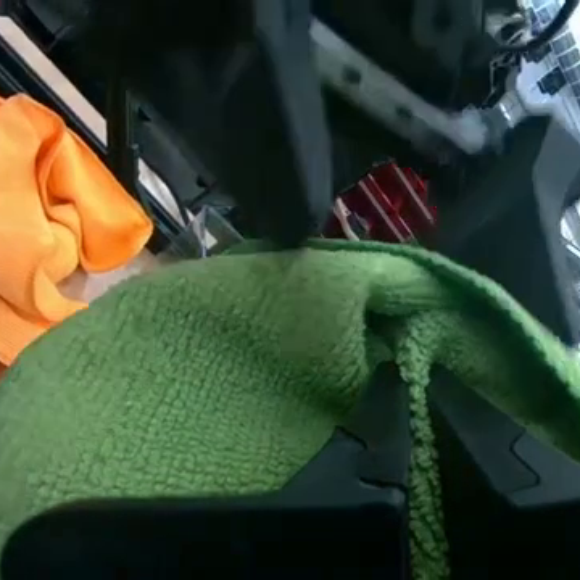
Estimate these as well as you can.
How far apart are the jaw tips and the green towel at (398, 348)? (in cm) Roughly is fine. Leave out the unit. 1
